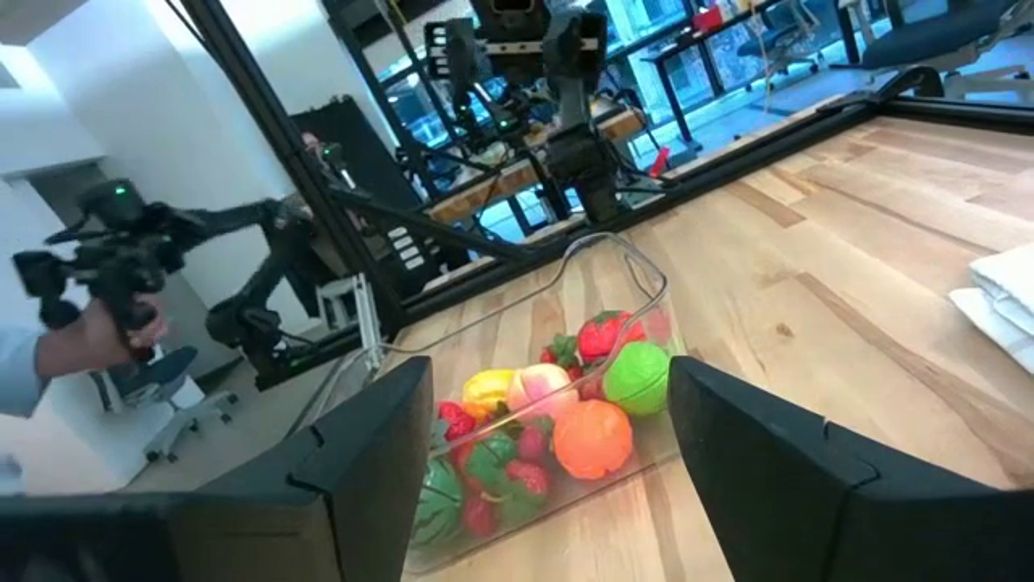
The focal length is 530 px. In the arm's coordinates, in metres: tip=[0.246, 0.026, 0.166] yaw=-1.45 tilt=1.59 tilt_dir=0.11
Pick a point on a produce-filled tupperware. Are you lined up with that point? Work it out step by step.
Produce-filled tupperware: at (519, 469)
Where the gripper would land if lowered straight down: below the image
Offset right in the image ≈ -0.075 m
Offset up in the image ≈ 0.165 m
Image right, in the arm's axes = (cos(yaw), sin(yaw)) = (cos(-1.45), sin(-1.45)) = (0.121, -0.993)
Image up, in the arm's axes = (-sin(yaw), cos(yaw)) = (0.993, 0.121)
Move = offset right * image right + offset up * image up = -0.075 * (0.121, -0.993) + 0.165 * (0.993, 0.121) = (0.155, 0.094) m
Target = tip + move = (0.246, 0.026) + (0.155, 0.094) = (0.401, 0.120) m
Distance to move = sqrt(0.155^2 + 0.094^2) = 0.181 m
Lined up (within 0.02 m)? 0.181 >= 0.02, so no
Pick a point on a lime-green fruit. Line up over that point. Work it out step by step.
Lime-green fruit: at (637, 374)
Where the gripper would land if lowered straight down: below the image
Offset right in the image ≈ 0.013 m
Offset up in the image ≈ 0.175 m
Image right, in the arm's axes = (cos(yaw), sin(yaw)) = (cos(-1.45), sin(-1.45)) = (0.121, -0.993)
Image up, in the arm's axes = (-sin(yaw), cos(yaw)) = (0.993, 0.121)
Move = offset right * image right + offset up * image up = 0.013 * (0.121, -0.993) + 0.175 * (0.993, 0.121) = (0.175, 0.008) m
Target = tip + move = (0.246, 0.026) + (0.175, 0.008) = (0.421, 0.034) m
Distance to move = sqrt(0.175^2 + 0.008^2) = 0.175 m
Lined up already (within 0.02 m)? 0.175 >= 0.02, so no
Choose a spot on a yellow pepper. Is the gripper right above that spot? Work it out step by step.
Yellow pepper: at (487, 387)
Where the gripper would land if lowered straight down: below the image
Offset right in the image ≈ -0.087 m
Offset up in the image ≈ 0.234 m
Image right, in the arm's axes = (cos(yaw), sin(yaw)) = (cos(-1.45), sin(-1.45)) = (0.121, -0.993)
Image up, in the arm's axes = (-sin(yaw), cos(yaw)) = (0.993, 0.121)
Move = offset right * image right + offset up * image up = -0.087 * (0.121, -0.993) + 0.234 * (0.993, 0.121) = (0.222, 0.115) m
Target = tip + move = (0.246, 0.026) + (0.222, 0.115) = (0.468, 0.141) m
Distance to move = sqrt(0.222^2 + 0.115^2) = 0.250 m
Lined up (within 0.02 m)? 0.250 >= 0.02, so no
